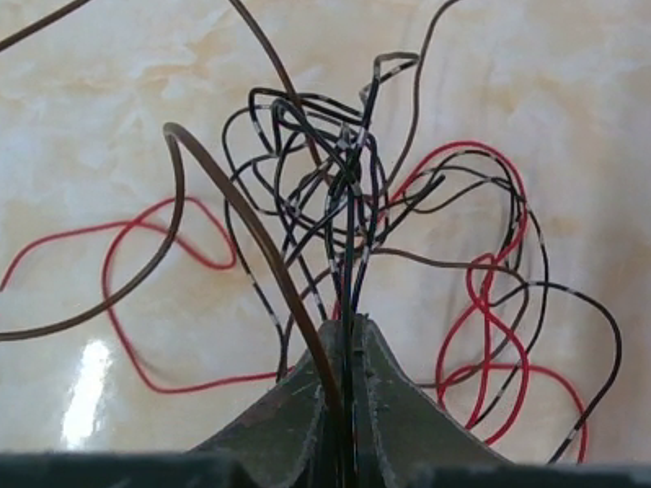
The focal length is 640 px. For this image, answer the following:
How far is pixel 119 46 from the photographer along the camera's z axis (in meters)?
0.292

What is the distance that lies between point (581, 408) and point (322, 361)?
0.161 m

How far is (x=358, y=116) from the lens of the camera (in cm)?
26.6

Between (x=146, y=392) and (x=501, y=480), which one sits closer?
(x=501, y=480)

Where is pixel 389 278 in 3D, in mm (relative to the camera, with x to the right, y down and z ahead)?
(26, 14, 255)

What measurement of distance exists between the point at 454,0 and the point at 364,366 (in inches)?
8.24

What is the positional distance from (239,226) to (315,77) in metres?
0.071

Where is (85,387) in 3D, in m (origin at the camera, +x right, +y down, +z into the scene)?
(-0.098, 0.059, 0.267)

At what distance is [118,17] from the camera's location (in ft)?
0.966

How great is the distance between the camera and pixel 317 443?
0.255ft

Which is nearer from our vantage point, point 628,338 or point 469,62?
point 628,338

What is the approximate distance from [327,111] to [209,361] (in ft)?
0.367

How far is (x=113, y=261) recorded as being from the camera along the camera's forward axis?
10.81 inches

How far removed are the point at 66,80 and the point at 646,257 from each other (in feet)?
0.848

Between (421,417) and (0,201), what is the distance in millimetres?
256

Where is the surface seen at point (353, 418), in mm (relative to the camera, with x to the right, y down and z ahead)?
(4, 25, 90)

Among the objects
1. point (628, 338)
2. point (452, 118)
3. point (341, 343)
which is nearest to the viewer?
point (341, 343)

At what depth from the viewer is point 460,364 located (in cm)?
24.5

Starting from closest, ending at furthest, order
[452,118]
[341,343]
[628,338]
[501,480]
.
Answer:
[501,480], [341,343], [628,338], [452,118]

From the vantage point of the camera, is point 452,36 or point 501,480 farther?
point 452,36

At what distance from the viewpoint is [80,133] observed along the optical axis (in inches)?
11.31

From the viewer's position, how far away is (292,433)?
0.083 meters

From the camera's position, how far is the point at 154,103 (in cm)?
28.4
